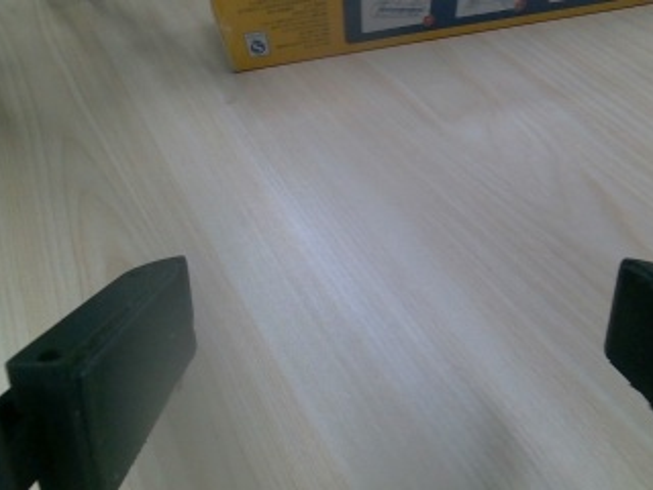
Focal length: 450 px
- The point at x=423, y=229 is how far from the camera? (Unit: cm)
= 17.9
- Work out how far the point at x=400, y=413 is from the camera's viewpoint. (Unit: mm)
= 143
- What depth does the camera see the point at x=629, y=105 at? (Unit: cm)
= 20.4
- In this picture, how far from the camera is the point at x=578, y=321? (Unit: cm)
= 15.2
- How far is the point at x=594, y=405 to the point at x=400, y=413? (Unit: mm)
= 63
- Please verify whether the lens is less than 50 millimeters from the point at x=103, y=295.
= no
